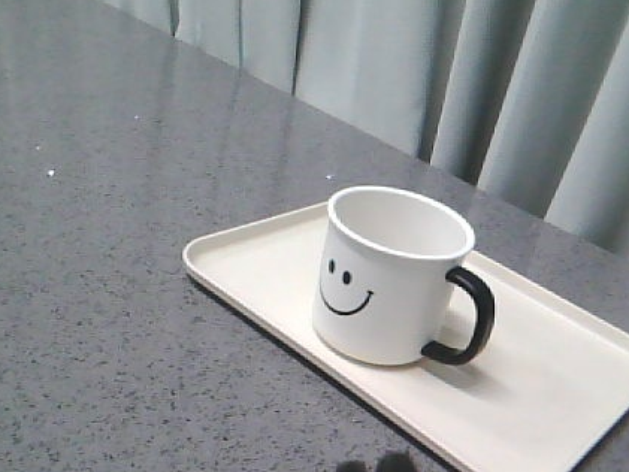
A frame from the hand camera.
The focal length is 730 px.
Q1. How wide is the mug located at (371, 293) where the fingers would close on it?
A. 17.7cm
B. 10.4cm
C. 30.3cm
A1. B

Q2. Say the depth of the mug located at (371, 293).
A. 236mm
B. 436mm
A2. B

